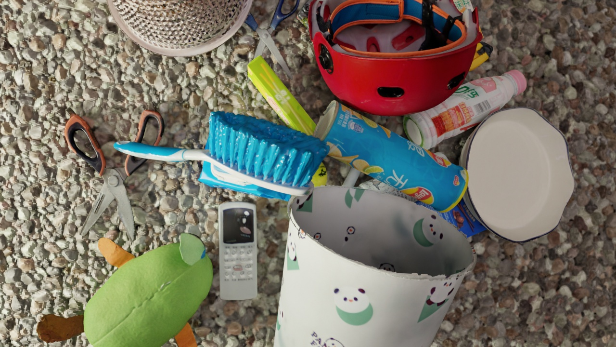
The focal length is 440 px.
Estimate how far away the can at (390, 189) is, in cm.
68.1
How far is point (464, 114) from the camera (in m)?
0.655
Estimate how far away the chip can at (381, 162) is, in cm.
59.9
